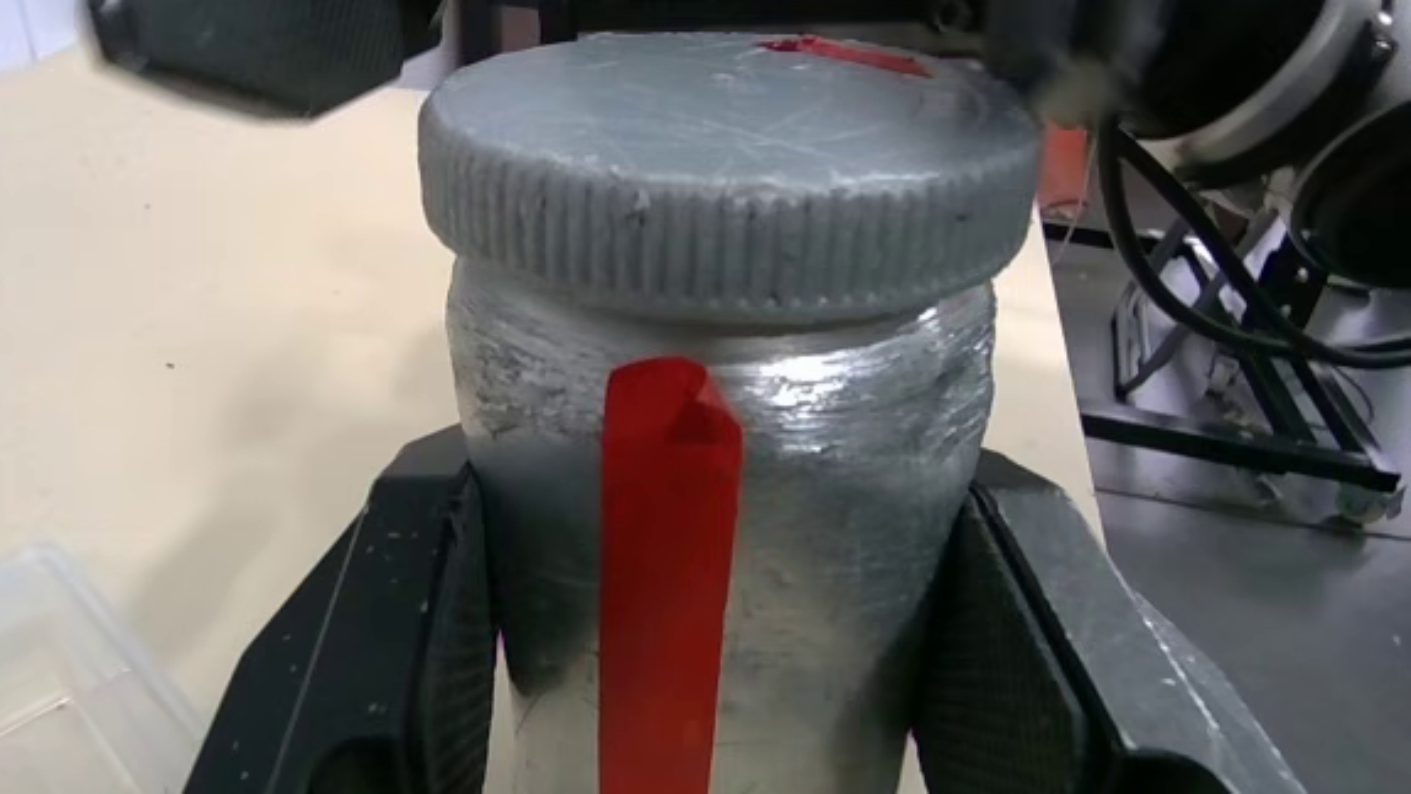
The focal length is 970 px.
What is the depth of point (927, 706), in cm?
8.2
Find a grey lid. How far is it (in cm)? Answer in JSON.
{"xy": [664, 175], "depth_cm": 6.0}
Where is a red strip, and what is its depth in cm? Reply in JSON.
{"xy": [669, 433], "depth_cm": 6.3}
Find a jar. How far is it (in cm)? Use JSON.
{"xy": [785, 215], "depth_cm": 5.9}
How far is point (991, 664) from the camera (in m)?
0.07
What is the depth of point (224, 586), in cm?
28.7
